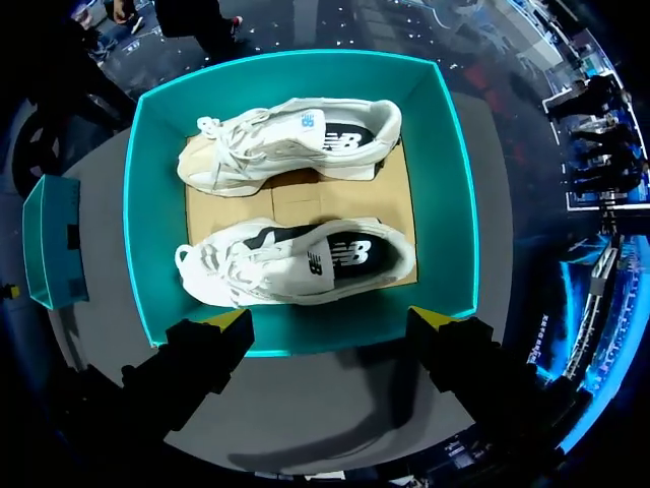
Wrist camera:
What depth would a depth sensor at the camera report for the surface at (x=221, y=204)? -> 28.7 cm
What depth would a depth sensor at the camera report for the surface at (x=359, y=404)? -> 32.7 cm
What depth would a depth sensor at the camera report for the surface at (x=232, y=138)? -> 20.1 cm
